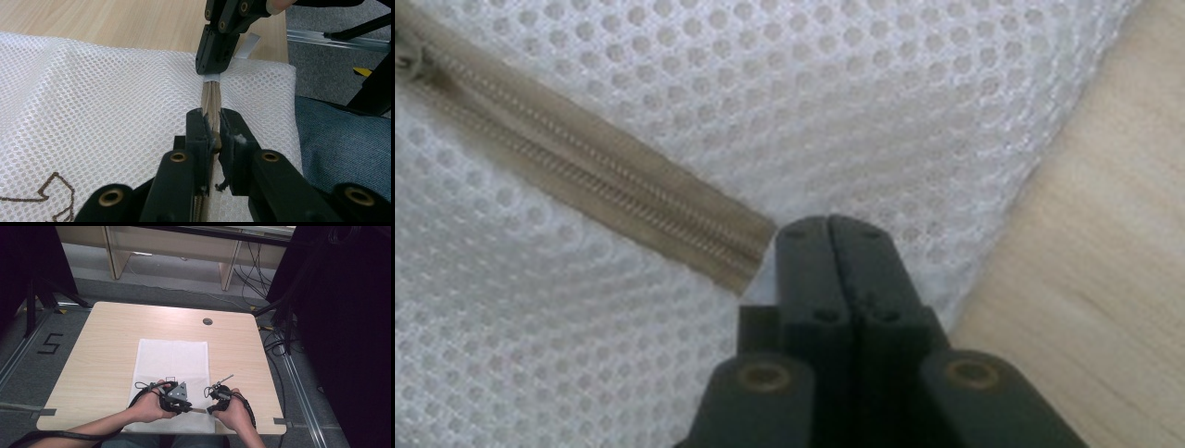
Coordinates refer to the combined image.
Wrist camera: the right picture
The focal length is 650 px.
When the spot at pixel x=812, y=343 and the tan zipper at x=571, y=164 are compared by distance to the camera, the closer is the spot at pixel x=812, y=343.
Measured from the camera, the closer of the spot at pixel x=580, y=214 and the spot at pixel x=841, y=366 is the spot at pixel x=841, y=366.
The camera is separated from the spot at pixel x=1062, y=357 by 108 millimeters.
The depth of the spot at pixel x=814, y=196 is 108 millimeters.
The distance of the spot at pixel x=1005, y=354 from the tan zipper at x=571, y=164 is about 81 millimeters.
